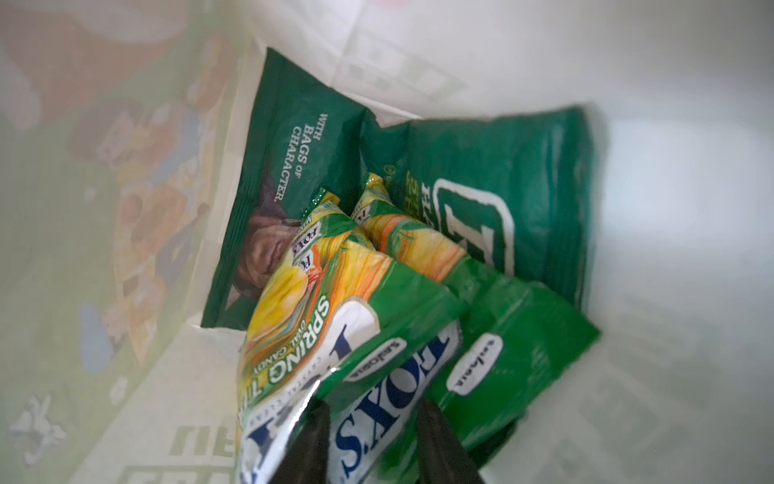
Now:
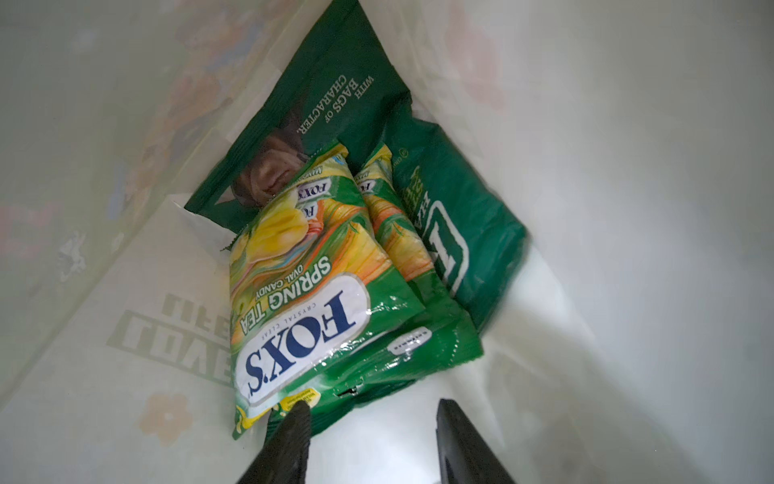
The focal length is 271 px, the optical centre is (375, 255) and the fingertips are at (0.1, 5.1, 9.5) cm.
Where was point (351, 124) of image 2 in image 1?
[324, 168]
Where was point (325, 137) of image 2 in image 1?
[304, 192]
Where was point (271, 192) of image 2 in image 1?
[270, 272]
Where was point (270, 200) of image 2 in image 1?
[270, 277]
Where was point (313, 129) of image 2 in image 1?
[289, 191]
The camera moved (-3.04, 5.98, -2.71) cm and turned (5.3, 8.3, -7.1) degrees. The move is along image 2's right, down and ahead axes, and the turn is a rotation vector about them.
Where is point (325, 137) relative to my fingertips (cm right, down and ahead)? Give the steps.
Match in image 1: (304, 192)
Lens distortion: small
With the camera's turn undone = (304, 192) rotated by (-5.3, -8.3, 7.1) degrees = (269, 205)
Parallax in y = 205 - 137 = 68 px
Pixels from centre = 205 - 255 = -50 px
Depth = (focal length · move down - pixels from centre · move ahead) / parallax = (271 · 5.98 - (-50) · (-2.71)) / 68 = (1620.58 - 135.5) / 68 = 1485.08 / 68 = 21.8 cm
Right of the camera ≈ -4.0 cm
Down from the camera ≈ -8.9 cm
From the fingertips = (right, down, depth) - fingertips = (-4.0, -8.9, 21.8) - (0.1, 5.1, 9.5) = (-4.1, -14.0, 12.3) cm
Is that point where the fingertips would close? no
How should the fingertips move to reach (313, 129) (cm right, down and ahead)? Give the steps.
Match in image 1: (289, 191)
Lens distortion: small
With the camera's turn undone = (289, 191) rotated by (-5.3, -8.3, 7.1) degrees = (253, 201)
Parallax in y = 201 - 129 = 72 px
Pixels from centre = 201 - 255 = -54 px
Depth = (focal length · move down - pixels from centre · move ahead) / parallax = (271 · 5.98 - (-54) · (-2.71)) / 72 = (1620.58 - 146.34) / 72 = 1474.24 / 72 = 20.5 cm
Right of the camera ≈ -4.6 cm
Down from the camera ≈ -8.8 cm
From the fingertips = (right, down, depth) - fingertips = (-4.6, -8.8, 20.5) - (0.1, 5.1, 9.5) = (-4.7, -13.9, 11.0) cm
Is that point where the fingertips would close? no
